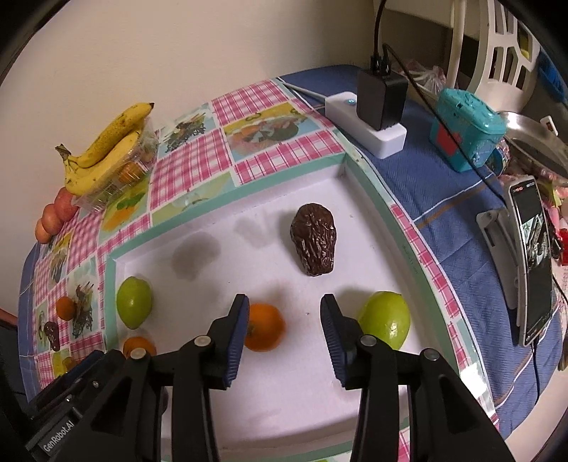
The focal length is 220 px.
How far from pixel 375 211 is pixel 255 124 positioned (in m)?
0.217

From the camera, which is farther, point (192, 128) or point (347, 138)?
point (192, 128)

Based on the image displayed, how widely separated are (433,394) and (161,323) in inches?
8.66

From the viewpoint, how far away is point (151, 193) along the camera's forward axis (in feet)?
0.845

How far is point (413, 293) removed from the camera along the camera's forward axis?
0.148 meters

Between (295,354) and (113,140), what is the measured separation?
39.5 cm

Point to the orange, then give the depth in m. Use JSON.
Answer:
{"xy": [264, 330], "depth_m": 0.134}

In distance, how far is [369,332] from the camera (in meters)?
0.120

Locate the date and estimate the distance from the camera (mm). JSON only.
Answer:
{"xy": [314, 239], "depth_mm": 160}

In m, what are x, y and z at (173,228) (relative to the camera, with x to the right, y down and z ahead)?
(-0.114, -0.016, 0.207)

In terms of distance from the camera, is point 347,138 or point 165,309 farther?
point 347,138

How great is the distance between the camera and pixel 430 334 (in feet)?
0.428

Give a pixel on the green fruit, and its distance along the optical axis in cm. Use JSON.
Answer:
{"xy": [384, 320], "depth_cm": 11.8}

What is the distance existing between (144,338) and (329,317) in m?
0.173

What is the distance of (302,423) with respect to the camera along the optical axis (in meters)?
0.128

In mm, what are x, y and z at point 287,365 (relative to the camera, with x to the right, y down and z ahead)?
(3, 94, 150)

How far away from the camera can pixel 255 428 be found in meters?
0.130

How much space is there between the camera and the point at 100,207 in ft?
0.951

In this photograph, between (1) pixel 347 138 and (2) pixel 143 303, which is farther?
(1) pixel 347 138

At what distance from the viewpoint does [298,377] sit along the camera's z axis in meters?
0.145
